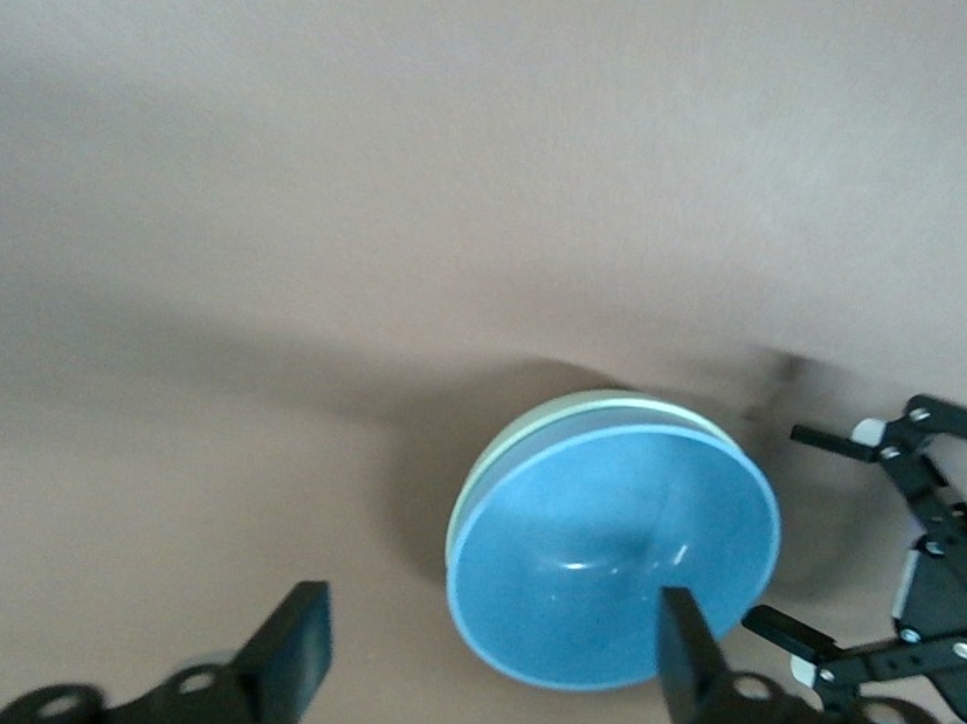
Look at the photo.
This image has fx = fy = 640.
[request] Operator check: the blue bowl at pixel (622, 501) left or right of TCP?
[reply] right
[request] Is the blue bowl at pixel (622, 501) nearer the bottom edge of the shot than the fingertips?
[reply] no
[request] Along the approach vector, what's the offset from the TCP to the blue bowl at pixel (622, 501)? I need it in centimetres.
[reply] 13.7 centimetres
